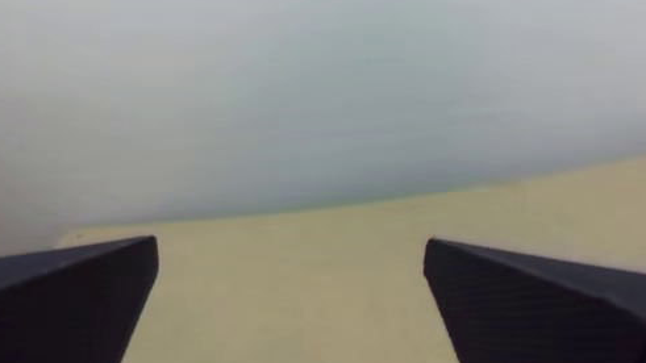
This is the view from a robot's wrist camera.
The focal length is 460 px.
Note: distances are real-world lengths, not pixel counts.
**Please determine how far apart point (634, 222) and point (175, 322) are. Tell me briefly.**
The estimated distance from point (175, 322) to point (634, 222) is 0.428 meters.

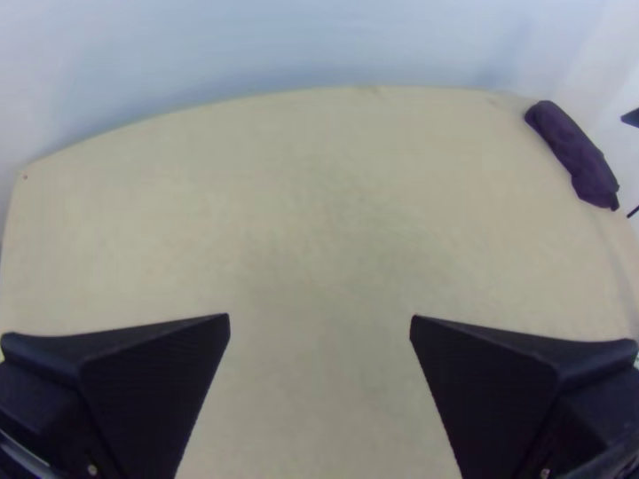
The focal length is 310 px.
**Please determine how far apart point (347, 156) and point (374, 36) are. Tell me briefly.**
The estimated distance from point (374, 36) to point (347, 156) is 0.248 meters.

